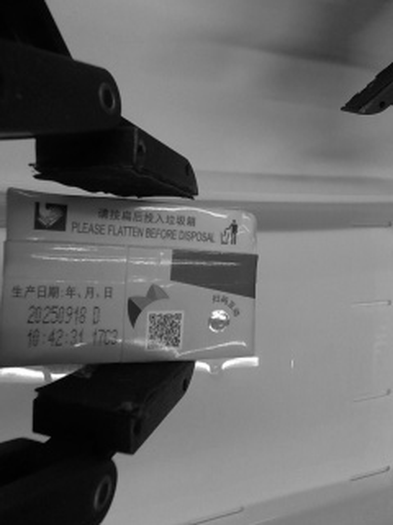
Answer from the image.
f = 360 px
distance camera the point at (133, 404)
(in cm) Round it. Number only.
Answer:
7
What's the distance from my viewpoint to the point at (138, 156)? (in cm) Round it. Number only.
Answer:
7
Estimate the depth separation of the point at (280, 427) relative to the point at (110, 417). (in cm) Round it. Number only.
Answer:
17
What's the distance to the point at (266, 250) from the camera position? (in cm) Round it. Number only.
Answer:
22
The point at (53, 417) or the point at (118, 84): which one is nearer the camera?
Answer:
point at (53, 417)
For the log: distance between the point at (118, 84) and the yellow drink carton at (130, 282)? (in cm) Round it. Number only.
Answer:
16
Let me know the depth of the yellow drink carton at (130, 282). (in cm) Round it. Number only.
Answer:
8
